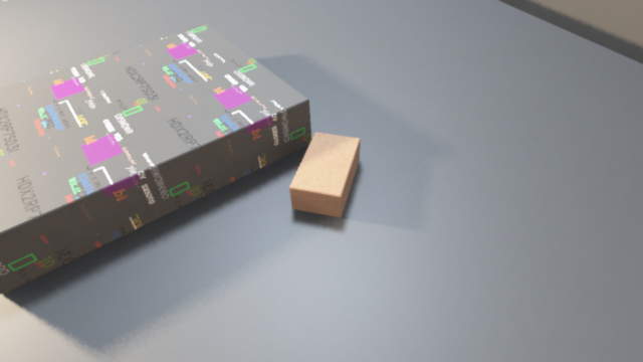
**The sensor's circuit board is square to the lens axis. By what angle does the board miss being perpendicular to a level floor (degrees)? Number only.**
44

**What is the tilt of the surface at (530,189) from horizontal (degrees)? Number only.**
0

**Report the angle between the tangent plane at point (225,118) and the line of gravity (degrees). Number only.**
90

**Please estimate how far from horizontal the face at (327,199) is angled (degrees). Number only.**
89

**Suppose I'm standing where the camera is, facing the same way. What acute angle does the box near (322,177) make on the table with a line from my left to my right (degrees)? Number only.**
75

